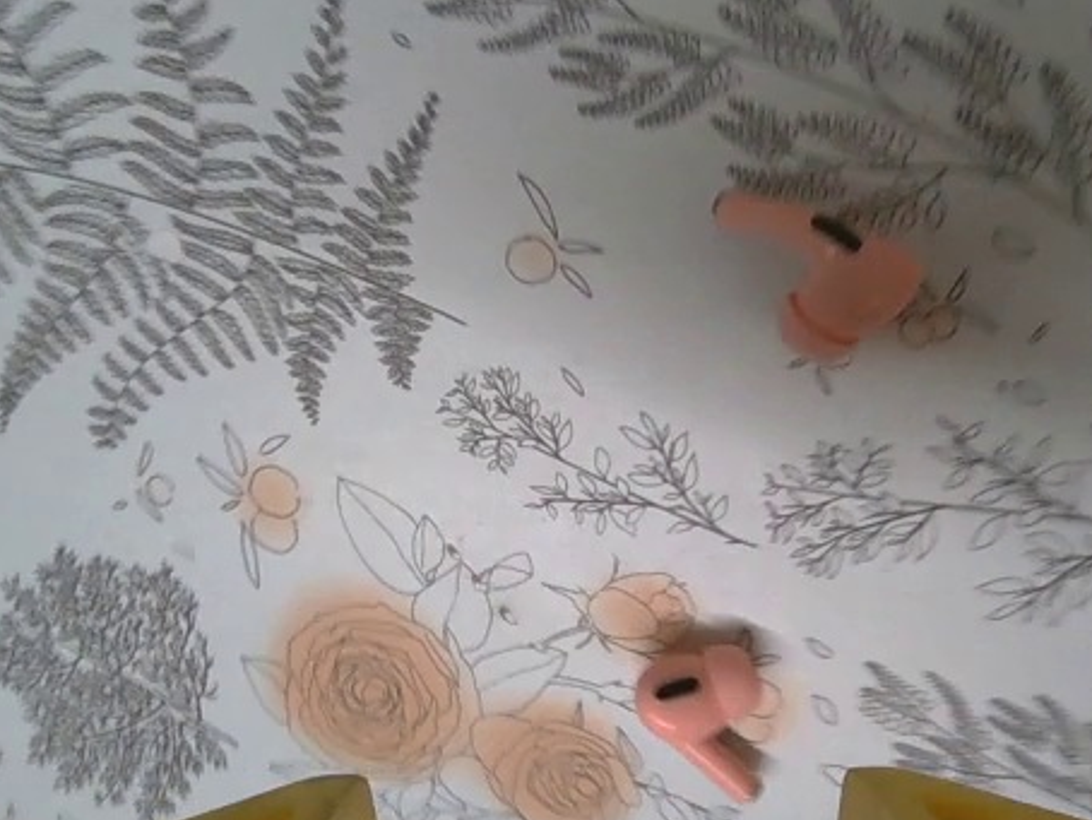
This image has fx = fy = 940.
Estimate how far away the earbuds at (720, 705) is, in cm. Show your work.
True size ≈ 2.1 cm
Edges: (681, 753), (755, 664)
Apparent size = √((755 - 681)² + (753 - 664)²) = 116 px
Depth = focal length × true size / apparent size = 940 × 2.1 / 116 = 17.0 cm
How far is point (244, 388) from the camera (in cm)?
17.3
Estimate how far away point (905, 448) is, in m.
0.154
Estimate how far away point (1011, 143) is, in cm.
13.9
